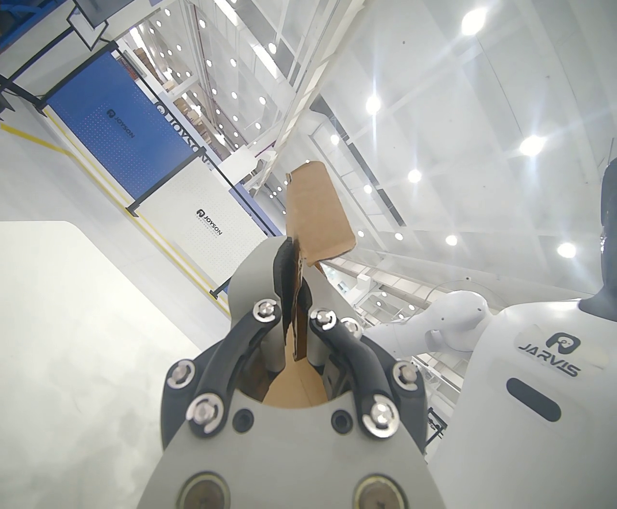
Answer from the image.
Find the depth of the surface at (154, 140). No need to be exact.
About 102 inches.
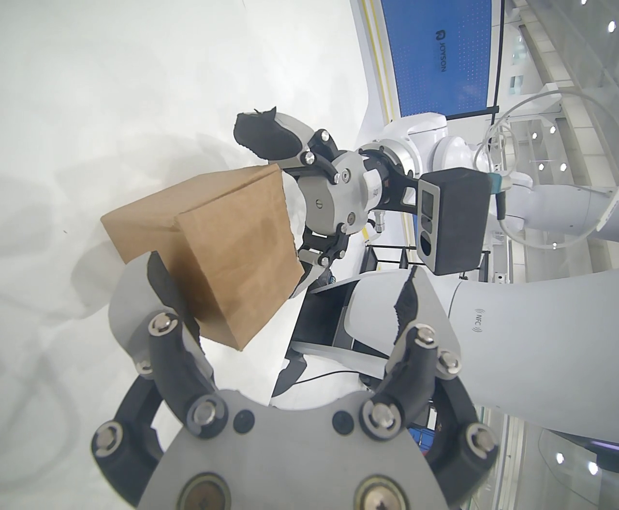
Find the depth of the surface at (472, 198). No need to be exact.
About 5 inches.
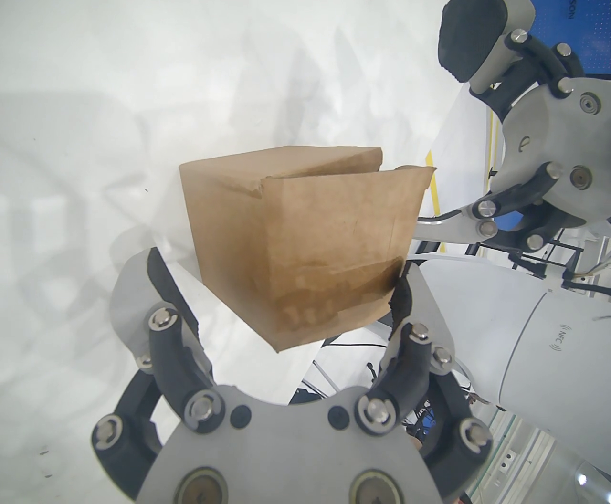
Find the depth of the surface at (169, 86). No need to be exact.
About 4 inches.
